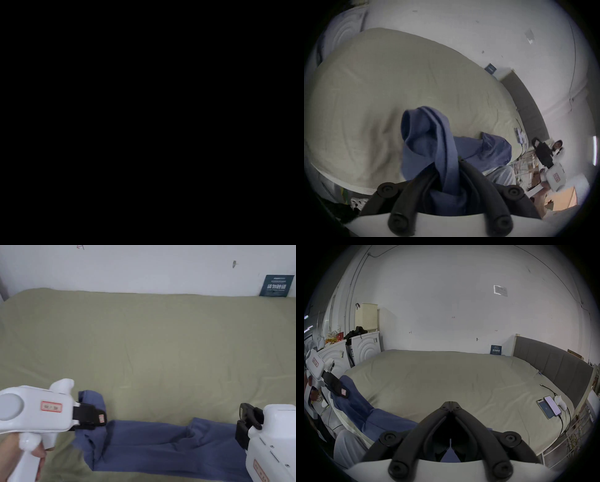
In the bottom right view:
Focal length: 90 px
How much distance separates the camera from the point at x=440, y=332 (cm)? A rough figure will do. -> Its depth is about 116cm.
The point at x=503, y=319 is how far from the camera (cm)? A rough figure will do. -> Close to 101cm.
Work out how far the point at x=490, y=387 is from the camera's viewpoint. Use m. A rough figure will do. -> Roughly 0.45m.
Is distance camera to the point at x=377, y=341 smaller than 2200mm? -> Yes.
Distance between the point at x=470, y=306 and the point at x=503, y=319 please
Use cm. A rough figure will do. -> About 51cm apart.
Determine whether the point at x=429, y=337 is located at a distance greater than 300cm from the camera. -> No.
